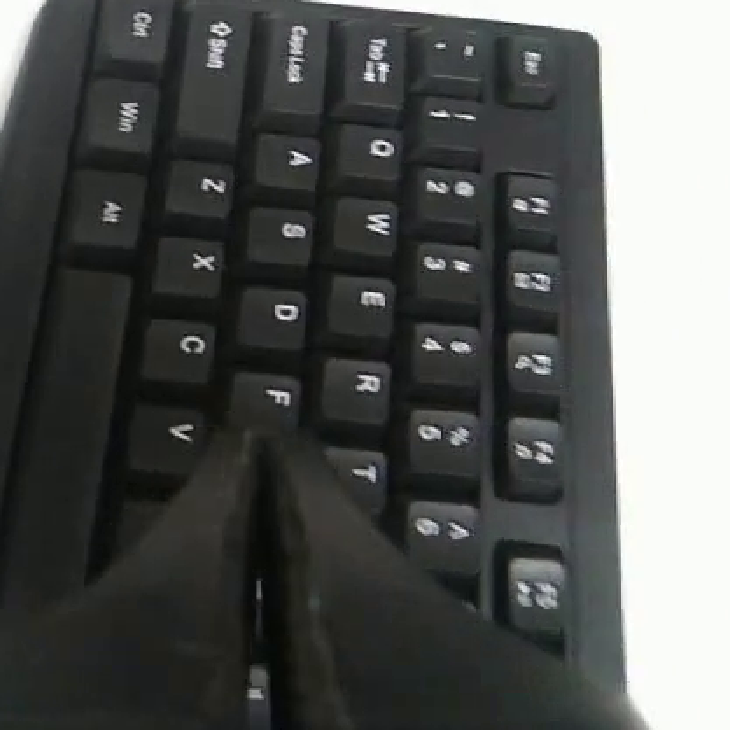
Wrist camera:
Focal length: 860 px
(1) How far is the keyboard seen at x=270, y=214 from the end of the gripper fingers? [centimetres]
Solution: 8.7
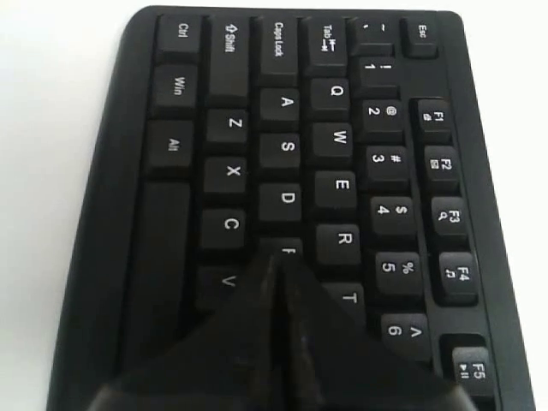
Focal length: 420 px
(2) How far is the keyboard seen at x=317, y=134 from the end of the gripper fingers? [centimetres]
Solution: 6.3
